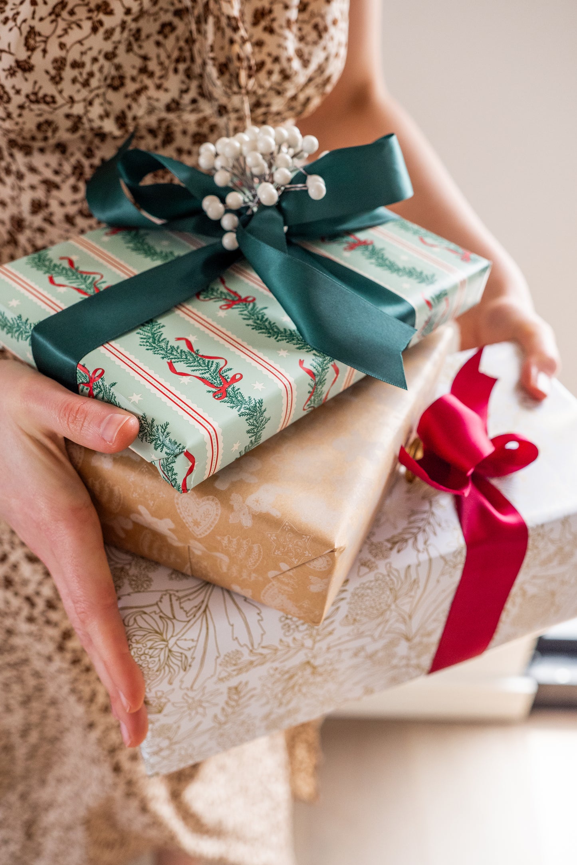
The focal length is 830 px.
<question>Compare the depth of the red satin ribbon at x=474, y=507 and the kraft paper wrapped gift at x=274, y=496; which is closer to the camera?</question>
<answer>the kraft paper wrapped gift</answer>
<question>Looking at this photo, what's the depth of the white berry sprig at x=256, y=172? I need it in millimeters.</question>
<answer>375 mm</answer>
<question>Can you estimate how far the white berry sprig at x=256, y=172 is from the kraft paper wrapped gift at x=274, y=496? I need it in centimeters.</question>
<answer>15 cm</answer>
